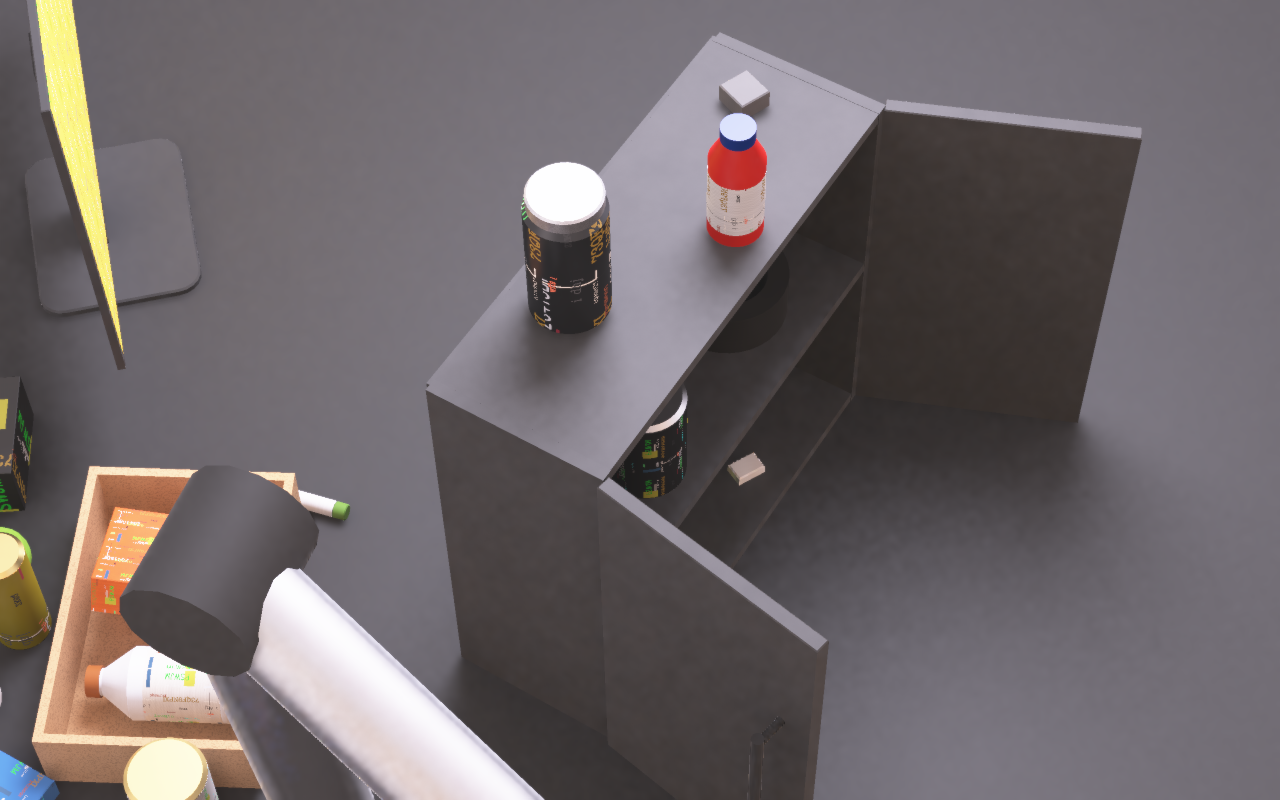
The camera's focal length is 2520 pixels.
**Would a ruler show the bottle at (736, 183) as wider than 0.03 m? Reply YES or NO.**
YES

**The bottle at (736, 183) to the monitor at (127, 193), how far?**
0.92 m

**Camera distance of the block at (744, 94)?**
2.21 m

